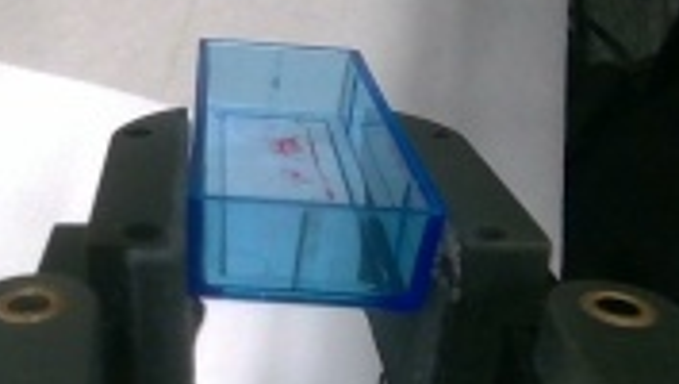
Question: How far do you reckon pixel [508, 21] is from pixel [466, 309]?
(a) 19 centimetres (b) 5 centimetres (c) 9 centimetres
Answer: (a) 19 centimetres

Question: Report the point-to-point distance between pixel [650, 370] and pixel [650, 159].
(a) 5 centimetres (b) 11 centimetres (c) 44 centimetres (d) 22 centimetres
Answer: (d) 22 centimetres

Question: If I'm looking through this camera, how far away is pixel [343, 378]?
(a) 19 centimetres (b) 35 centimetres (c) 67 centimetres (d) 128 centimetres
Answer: (a) 19 centimetres

